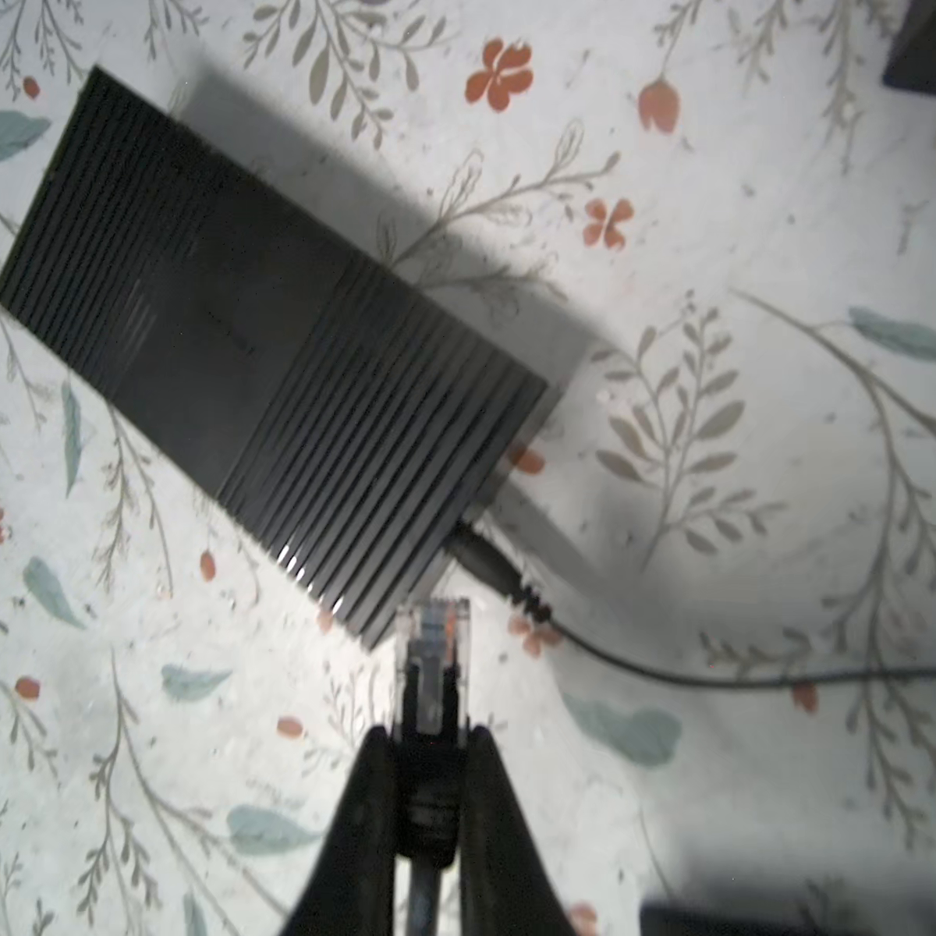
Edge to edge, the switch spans 64 millimetres.
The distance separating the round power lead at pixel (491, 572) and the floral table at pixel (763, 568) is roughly 61 millimetres.
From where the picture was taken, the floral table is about 115 millimetres away.
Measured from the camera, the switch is 120 millimetres away.
